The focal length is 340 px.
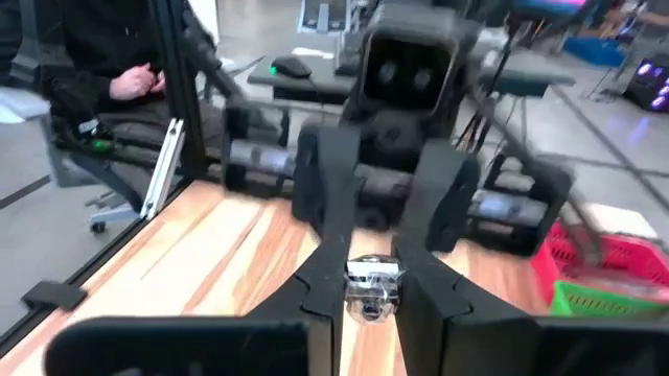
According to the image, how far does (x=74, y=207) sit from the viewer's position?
1.737m

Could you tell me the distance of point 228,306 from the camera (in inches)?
15.25

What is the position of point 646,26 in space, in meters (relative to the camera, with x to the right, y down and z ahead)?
(3.791, -1.987, 4.119)

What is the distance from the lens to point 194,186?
566 mm

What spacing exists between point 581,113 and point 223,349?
4.578 m

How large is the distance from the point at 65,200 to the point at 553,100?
464.3cm

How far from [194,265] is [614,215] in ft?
2.278

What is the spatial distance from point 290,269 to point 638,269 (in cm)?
46.8

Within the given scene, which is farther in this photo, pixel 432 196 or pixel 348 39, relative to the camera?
pixel 348 39

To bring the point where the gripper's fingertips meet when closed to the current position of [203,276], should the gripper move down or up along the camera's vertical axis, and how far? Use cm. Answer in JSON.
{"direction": "down", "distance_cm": 8.9}

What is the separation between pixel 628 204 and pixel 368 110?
2.795 metres

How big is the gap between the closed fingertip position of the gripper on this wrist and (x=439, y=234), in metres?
0.073

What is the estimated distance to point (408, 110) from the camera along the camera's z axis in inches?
7.42

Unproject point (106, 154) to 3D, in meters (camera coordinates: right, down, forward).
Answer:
(-0.413, -0.064, 0.607)

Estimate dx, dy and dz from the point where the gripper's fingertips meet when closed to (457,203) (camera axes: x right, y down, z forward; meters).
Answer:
(0.048, -0.012, 0.055)

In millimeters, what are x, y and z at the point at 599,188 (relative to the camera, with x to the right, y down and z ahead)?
(1843, -6, 2350)

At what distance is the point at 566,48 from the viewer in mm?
4944

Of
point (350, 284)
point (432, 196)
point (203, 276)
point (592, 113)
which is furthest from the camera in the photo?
point (592, 113)

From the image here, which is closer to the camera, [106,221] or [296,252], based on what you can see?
[296,252]

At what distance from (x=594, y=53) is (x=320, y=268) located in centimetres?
606.7

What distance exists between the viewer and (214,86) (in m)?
0.479

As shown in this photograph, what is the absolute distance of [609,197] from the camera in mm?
2261

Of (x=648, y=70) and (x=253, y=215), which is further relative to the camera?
(x=648, y=70)

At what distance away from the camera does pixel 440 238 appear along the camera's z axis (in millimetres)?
170

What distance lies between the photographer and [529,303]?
42.6cm

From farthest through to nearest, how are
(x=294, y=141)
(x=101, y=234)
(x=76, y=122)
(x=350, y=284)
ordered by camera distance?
(x=101, y=234) → (x=76, y=122) → (x=294, y=141) → (x=350, y=284)

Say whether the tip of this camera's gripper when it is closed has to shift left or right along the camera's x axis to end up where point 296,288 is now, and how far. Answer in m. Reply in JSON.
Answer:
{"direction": "left", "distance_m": 0.019}
